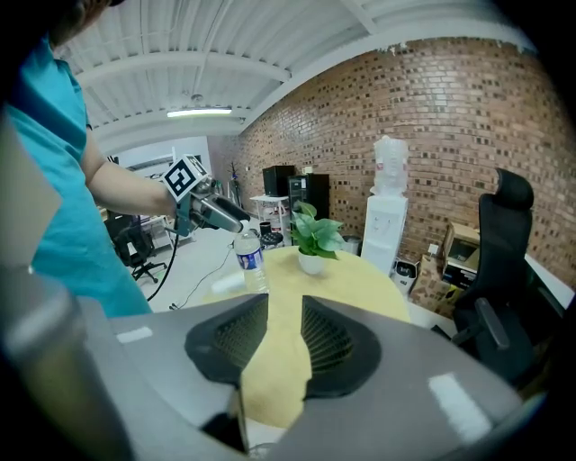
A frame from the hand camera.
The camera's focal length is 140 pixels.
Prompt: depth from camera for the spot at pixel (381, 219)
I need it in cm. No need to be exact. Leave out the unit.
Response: 98

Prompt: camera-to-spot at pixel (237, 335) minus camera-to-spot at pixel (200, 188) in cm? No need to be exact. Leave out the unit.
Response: -18

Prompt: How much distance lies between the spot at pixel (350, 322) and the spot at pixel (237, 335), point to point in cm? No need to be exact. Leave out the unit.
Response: 7

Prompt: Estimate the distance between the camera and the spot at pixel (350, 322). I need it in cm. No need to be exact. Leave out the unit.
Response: 6

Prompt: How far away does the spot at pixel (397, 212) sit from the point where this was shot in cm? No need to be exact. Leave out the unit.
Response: 88

